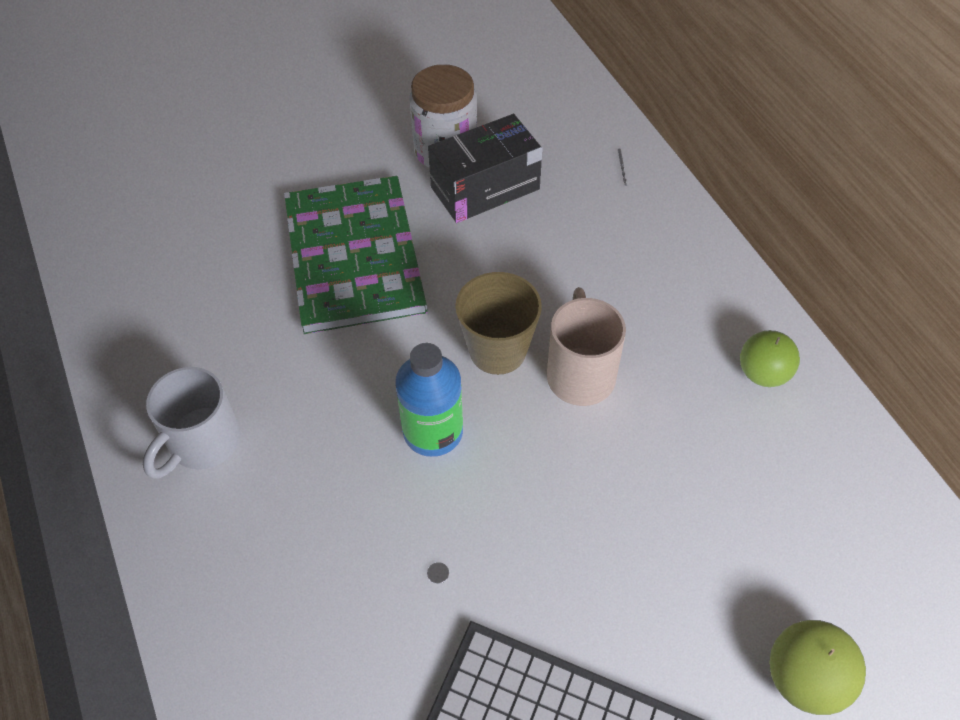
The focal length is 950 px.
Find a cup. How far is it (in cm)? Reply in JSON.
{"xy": [498, 317], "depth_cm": 105.9}
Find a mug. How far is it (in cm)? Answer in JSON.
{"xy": [186, 409], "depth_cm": 100.5}
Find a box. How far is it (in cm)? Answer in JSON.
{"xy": [485, 167], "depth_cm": 111.7}
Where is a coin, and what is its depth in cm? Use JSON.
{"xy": [438, 573], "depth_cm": 91.3}
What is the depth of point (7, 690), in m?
1.72
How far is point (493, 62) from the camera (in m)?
1.33
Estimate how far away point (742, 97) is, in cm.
150.2
